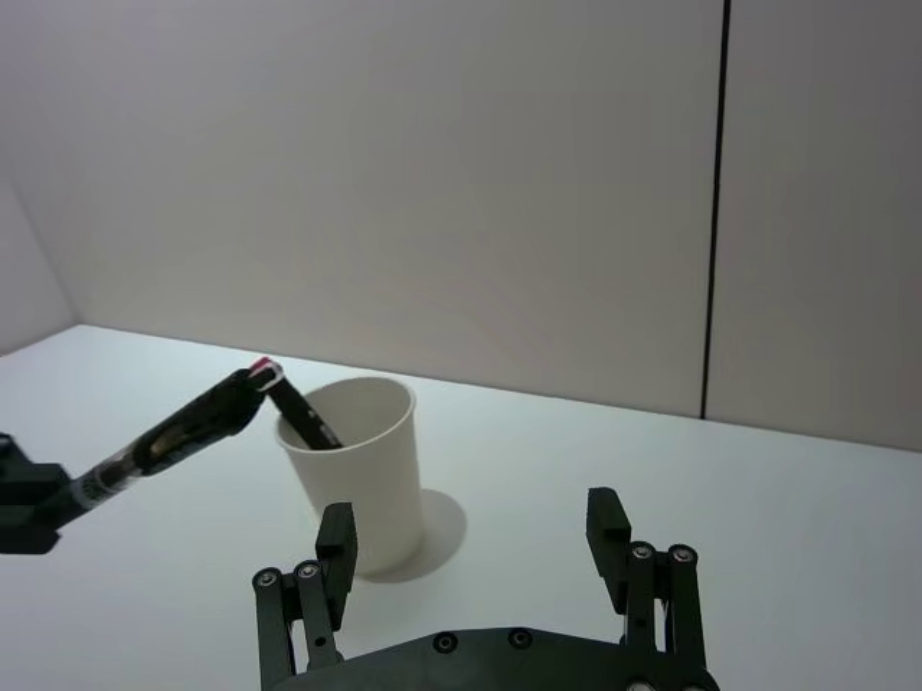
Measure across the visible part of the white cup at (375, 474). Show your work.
Actual span: about 12.9 cm
Opposite edges: (328, 384), (415, 551)
Span in the image = sqrt((415 - 328)^2 + (551 - 384)^2) = 188 px
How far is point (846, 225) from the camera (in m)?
0.378
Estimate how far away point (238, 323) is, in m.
0.744
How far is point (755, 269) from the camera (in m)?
0.419
